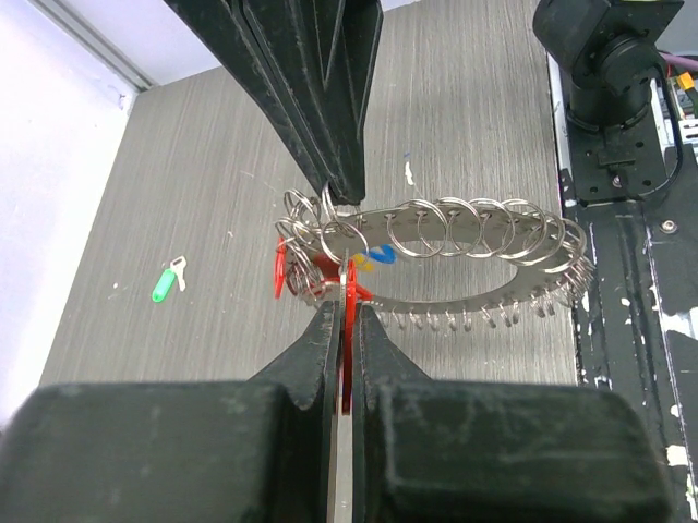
**Question:** Pixel (70, 357) nearer to the lens than pixel (515, 352)? Reply YES or NO.
**Answer:** NO

**Question:** Looking at this photo, is pixel (284, 173) or pixel (492, 185) farther from where the picture was taken?
**Answer:** pixel (284, 173)

**Question:** Of the two, pixel (33, 74) and pixel (409, 41), which one is farther back?
**Answer:** pixel (33, 74)

**Question:** Find the depth of pixel (142, 290).
**Answer:** approx. 0.598 m

**Question:** Measure pixel (70, 357) to pixel (515, 352), straight line.
**Answer:** approx. 0.601 m

